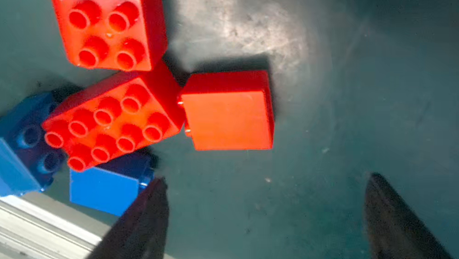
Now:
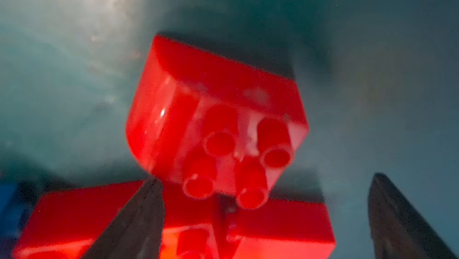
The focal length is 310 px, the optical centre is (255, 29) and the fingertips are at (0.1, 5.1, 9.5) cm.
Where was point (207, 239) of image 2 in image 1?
[145, 92]
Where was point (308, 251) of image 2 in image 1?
[245, 104]
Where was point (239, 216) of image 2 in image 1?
[183, 87]
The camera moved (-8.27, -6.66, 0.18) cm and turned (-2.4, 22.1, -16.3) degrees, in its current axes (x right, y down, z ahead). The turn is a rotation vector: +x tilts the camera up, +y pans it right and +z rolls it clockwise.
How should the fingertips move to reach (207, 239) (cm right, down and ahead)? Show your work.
In image 1: (145, 92)
Lens distortion: small
With the camera's turn undone = (145, 92) rotated by (2.4, -22.1, 16.3) degrees = (-34, 32)
Shift in x = -34 − 207 = -241 px
Pixels from centre = -34 − 255 = -289 px
Depth = (focal length × move right − pixels from centre × move ahead) / shift = (310 × (-8.27) − (-289) × 0.18) / (-241) = (-2563.7 − (-52.02)) / (-241) = -2511.68 / (-241) = 10.4 cm
Right of the camera ≈ -1.6 cm
Down from the camera ≈ 6.6 cm
From the fingertips = (right, down, depth) − fingertips = (-1.6, 6.6, 10.4) − (0.1, 5.1, 9.5) = (-1.7, 1.5, 0.9) cm
Between the fingers? maybe
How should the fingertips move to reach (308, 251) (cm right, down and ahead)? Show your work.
In image 1: (245, 104)
Lens distortion: small
With the camera's turn undone = (245, 104) rotated by (2.4, -22.1, 16.3) degrees = (98, 73)
Shift in x = 98 − 308 = -210 px
Pixels from centre = 98 − 255 = -157 px
Depth = (focal length × move right − pixels from centre × move ahead) / shift = (310 × (-8.27) − (-157) × 0.18) / (-210) = (-2563.7 − (-28.26)) / (-210) = -2535.44 / (-210) = 12.1 cm
Right of the camera ≈ 2.0 cm
Down from the camera ≈ 8.1 cm
From the fingertips = (right, down, depth) − fingertips = (2.0, 8.1, 12.1) − (0.1, 5.1, 9.5) = (1.9, 3.0, 2.6) cm
Between the fingers? no
